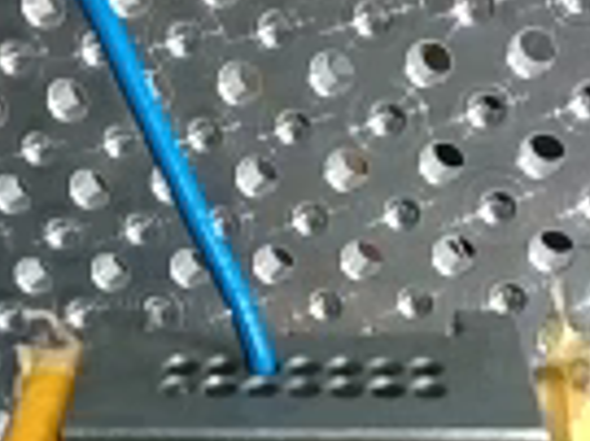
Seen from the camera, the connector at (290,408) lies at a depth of 4.7 in.
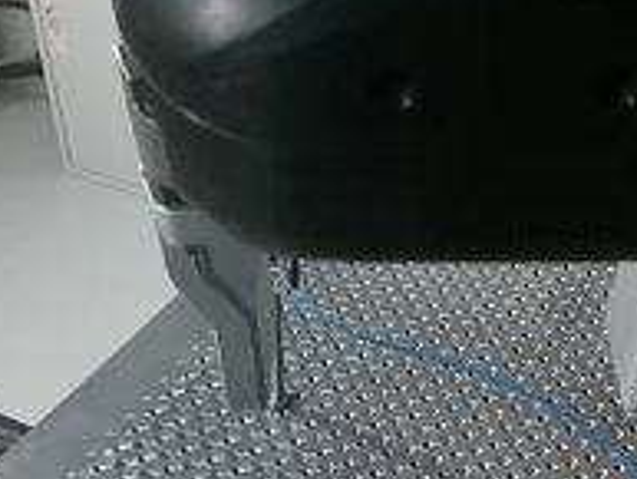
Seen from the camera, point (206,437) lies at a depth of 26.3 in.
